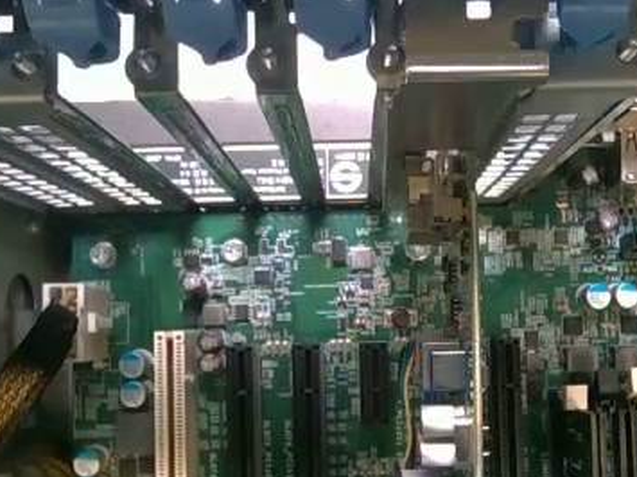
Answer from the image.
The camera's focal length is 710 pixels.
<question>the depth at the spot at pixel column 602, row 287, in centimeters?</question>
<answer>21 cm.</answer>
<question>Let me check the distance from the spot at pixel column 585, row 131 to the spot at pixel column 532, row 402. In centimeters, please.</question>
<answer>10 cm.</answer>
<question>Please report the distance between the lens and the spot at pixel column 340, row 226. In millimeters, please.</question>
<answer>230 mm.</answer>
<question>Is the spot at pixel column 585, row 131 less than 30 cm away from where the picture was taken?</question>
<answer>Yes.</answer>
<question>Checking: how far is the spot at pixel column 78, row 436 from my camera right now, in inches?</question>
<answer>9 in.</answer>
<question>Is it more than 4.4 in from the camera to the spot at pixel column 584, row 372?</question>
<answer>Yes.</answer>
